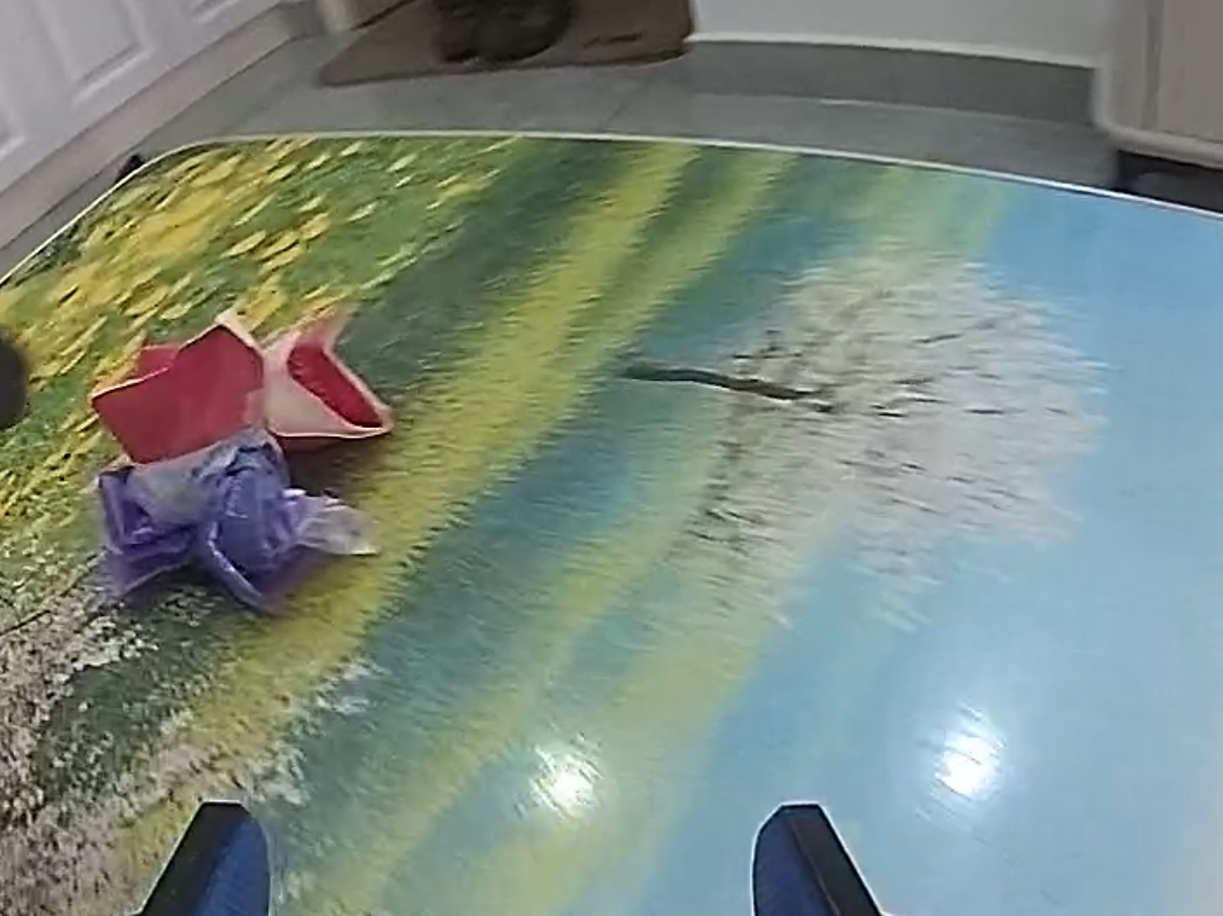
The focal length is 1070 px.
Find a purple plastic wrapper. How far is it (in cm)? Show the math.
Location: (226, 504)
Edge pixels: (210, 449), (251, 608)
Size in pixels = √((251 - 210)² + (608 - 449)²) = 164 px
Real size ≈ 3.8 cm
Depth = focal length · real size / size in pixels = 1070 · 3.8 / 164 = 24.8 cm
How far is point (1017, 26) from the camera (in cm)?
114.5
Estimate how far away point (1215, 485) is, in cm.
20.0
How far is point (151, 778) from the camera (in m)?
0.22
